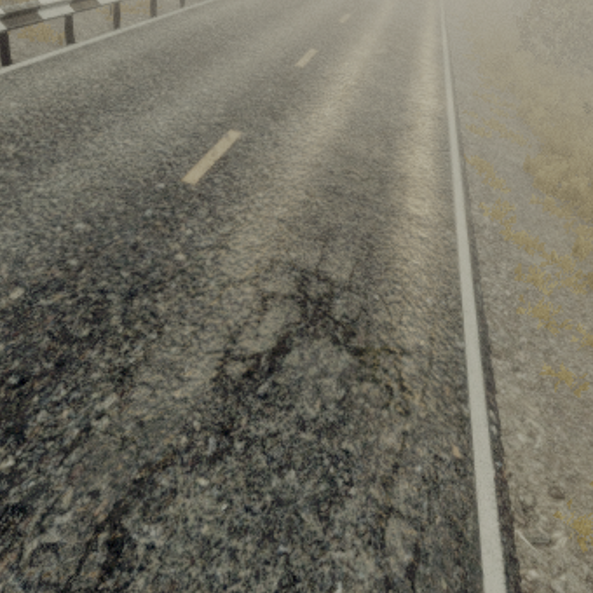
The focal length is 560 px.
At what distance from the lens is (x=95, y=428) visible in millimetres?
3785

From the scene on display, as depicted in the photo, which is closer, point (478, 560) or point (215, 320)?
point (478, 560)

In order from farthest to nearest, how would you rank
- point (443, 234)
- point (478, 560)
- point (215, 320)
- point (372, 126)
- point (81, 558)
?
point (372, 126)
point (443, 234)
point (215, 320)
point (478, 560)
point (81, 558)

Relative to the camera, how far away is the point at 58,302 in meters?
4.84

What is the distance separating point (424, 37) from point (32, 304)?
20.9 m

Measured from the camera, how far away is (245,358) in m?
4.72

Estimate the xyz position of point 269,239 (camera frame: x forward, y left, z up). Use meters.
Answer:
(6.55, 0.28, 0.59)

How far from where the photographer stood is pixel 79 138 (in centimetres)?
777

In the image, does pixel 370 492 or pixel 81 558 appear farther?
pixel 370 492

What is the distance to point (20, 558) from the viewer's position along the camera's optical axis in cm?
292

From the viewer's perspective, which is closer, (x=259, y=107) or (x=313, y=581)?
(x=313, y=581)

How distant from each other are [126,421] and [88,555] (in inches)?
41.4

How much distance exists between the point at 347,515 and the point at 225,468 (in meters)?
0.90

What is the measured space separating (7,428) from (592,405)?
211 inches

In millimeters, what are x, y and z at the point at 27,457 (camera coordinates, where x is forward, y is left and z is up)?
(3483, 1672, -1022)

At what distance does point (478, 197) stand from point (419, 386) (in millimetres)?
5932

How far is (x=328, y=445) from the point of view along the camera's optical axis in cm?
410

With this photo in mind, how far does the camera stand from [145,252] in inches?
227

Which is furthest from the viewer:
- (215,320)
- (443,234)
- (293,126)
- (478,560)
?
(293,126)

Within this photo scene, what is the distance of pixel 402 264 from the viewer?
6.87 meters

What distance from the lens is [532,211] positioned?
1008cm

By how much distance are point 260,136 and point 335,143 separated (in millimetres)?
1338

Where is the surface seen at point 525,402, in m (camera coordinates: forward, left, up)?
(5.37, -2.32, -1.07)
